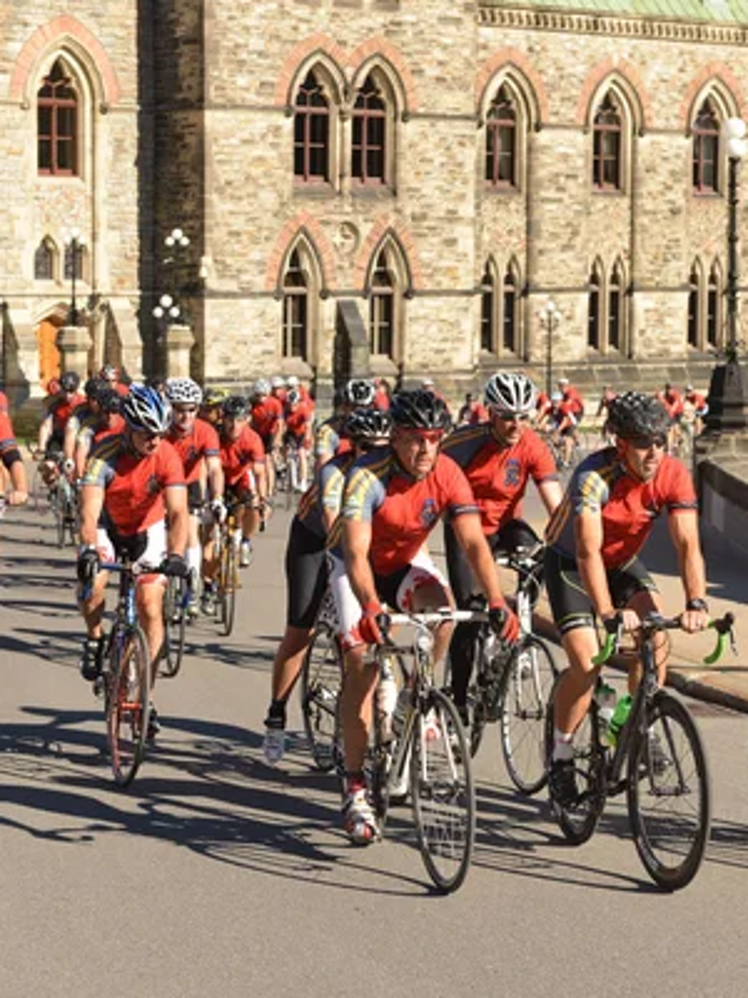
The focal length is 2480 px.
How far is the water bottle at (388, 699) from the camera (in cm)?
1028.9
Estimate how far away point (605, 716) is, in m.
10.656
